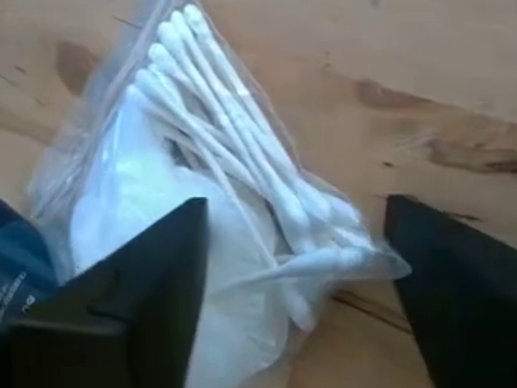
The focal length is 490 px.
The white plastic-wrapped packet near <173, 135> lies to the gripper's left.
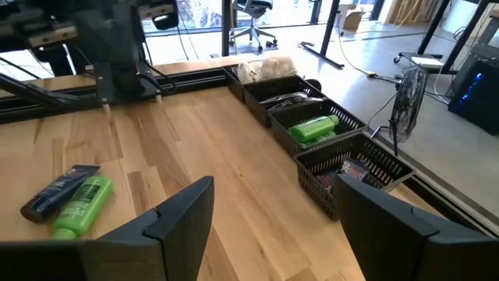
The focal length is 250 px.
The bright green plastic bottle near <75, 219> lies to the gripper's left.
